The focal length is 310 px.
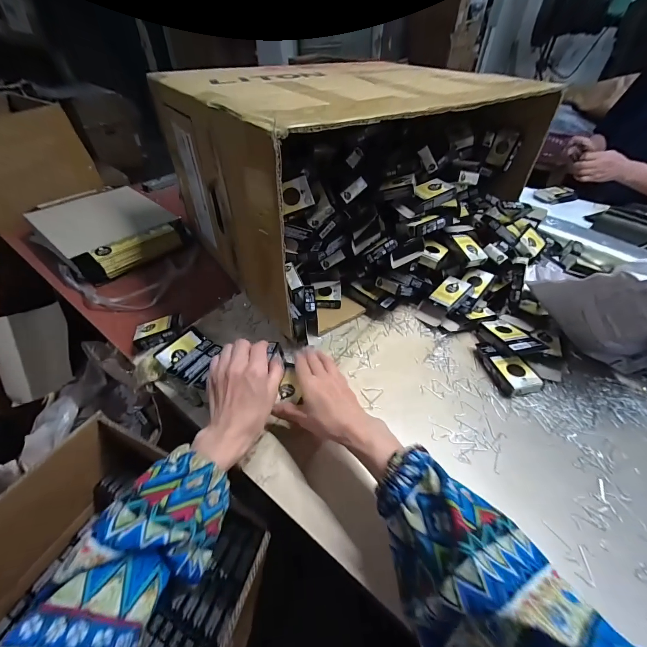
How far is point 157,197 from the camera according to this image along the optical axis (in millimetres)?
987

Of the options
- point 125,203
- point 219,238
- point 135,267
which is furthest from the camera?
point 125,203

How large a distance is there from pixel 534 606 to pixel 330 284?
476mm

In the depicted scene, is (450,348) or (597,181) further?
(597,181)

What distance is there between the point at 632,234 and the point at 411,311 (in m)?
0.602

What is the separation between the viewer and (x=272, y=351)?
0.420m

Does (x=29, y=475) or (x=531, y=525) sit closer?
(x=531, y=525)

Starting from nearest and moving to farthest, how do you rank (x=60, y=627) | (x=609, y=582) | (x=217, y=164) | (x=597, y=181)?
1. (x=60, y=627)
2. (x=609, y=582)
3. (x=217, y=164)
4. (x=597, y=181)

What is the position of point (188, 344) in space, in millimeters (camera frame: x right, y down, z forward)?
(-205, 32, 472)

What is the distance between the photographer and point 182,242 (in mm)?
725

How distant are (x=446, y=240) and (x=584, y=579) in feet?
1.592

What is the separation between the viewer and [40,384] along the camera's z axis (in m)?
0.854

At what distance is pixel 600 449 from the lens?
0.402 metres

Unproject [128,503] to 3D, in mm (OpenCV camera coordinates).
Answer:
(-164, 151, 260)

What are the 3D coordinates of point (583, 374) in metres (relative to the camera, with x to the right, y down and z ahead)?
(0.406, 0.080, 0.483)

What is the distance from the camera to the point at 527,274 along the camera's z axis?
1.846 ft

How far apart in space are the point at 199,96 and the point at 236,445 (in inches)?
17.25

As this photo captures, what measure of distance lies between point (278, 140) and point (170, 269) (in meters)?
0.458

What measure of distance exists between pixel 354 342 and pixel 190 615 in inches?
18.38

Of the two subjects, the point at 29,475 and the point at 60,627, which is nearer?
the point at 60,627

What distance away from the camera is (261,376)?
1.146ft

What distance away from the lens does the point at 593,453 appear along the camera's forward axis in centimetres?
39.8

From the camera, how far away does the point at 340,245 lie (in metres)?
0.539
